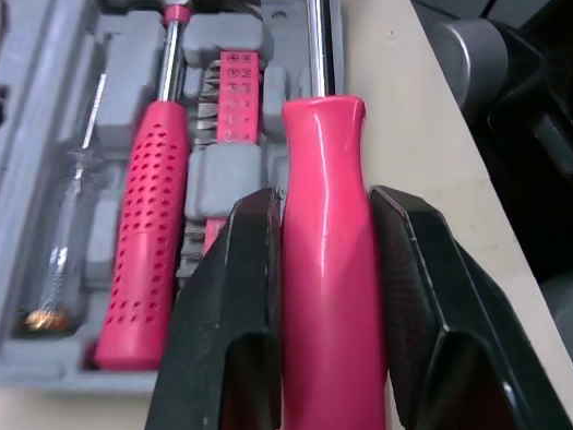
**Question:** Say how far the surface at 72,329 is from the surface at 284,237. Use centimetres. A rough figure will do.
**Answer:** Around 10 cm

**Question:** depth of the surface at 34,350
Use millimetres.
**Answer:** Around 138 mm

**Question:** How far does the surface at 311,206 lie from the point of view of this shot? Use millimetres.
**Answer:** Around 86 mm

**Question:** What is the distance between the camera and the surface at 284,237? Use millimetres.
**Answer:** Around 87 mm

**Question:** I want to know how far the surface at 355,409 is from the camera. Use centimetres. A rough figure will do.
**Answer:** Around 7 cm

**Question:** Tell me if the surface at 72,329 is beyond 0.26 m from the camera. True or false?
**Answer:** False

